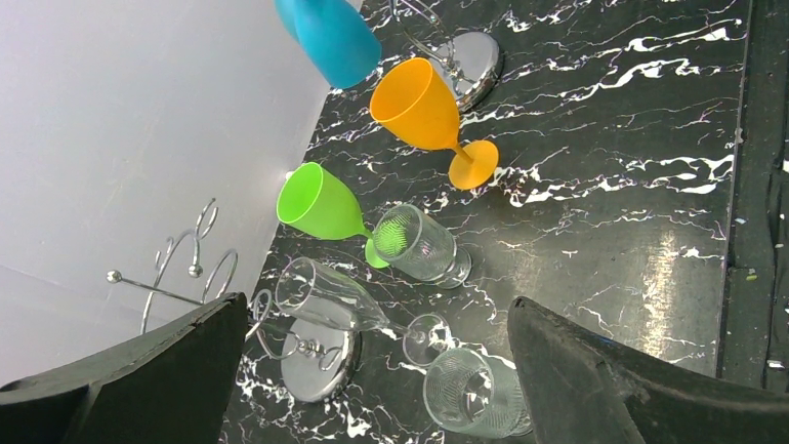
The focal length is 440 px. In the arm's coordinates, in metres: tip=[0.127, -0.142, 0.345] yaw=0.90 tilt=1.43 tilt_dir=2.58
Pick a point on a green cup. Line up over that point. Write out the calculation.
Green cup: pixel (316, 204)
Spot straight below the gripper: (618, 423)
Error right in the picture: about -0.232 m
Error up in the picture: about 0.241 m
Picture right, in the arm's axes = (cos(yaw), sin(yaw)) = (cos(0.90), sin(0.90)) = (0.622, 0.783)
Picture up, in the arm's axes = (-sin(yaw), cos(yaw)) = (-0.783, 0.622)
Move = error right * picture right + error up * picture up = -0.232 * (0.622, 0.783) + 0.241 * (-0.783, 0.622) = (-0.333, -0.032) m
New position = tip + move = (0.127, -0.142) + (-0.333, -0.032) = (-0.206, -0.174) m
Length of the move = sqrt((-0.333)^2 + (-0.032)^2) = 0.335 m
Lined up already (within 0.02 m)? 0.335 >= 0.02, so no
